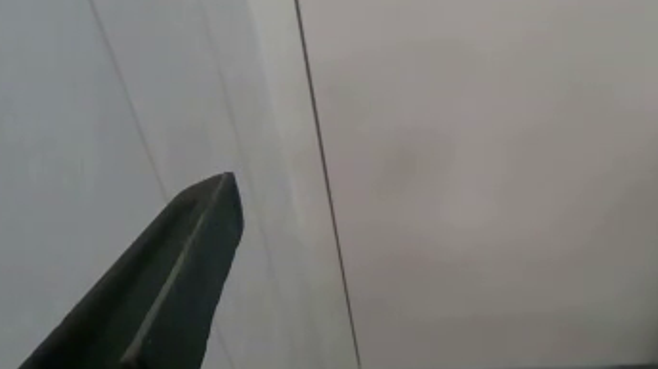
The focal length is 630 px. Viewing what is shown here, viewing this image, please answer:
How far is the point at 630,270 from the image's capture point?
596 mm

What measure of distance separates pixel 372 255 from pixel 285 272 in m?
0.113

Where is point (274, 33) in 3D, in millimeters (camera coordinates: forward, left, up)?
(488, 39, 114)

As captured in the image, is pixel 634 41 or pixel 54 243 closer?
pixel 54 243

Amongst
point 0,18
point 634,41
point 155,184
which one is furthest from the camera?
point 634,41

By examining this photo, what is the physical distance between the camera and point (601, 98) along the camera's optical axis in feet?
1.603

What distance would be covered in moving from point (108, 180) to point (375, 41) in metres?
0.281

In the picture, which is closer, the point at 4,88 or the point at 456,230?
the point at 4,88

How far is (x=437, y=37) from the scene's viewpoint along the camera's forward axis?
47.7 cm

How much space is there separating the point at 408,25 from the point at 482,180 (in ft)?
0.525

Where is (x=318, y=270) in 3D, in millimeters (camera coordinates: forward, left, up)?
(636, 9, -88)

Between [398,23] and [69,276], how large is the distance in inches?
12.72

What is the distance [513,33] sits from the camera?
1.532ft

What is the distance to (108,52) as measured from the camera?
25.6cm

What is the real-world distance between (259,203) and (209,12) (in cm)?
14.1

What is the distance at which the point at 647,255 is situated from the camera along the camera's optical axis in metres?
0.582

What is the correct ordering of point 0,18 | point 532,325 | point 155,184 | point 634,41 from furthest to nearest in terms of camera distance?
point 532,325 → point 634,41 → point 155,184 → point 0,18

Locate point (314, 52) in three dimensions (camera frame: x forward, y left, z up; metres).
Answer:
(0.495, 0.009, 0.102)

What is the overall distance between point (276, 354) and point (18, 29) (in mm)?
343

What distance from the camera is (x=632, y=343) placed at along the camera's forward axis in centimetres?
66.2

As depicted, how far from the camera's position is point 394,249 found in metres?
0.610

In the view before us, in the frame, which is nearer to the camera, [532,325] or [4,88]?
[4,88]

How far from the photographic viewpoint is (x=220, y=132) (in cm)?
38.3
